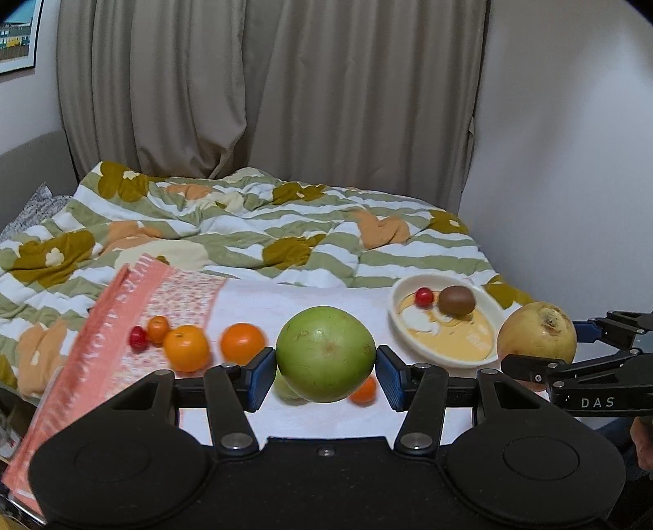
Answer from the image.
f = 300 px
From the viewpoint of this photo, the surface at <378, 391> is 34.4 centimeters away.
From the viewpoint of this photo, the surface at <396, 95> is 121.4 centimeters away.
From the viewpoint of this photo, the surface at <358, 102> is 123.3 centimeters away.
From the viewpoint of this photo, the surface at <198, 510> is 3.9 centimeters away.
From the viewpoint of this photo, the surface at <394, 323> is 40.4 centimeters away.
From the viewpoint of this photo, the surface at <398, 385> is 11.1 centimeters away.
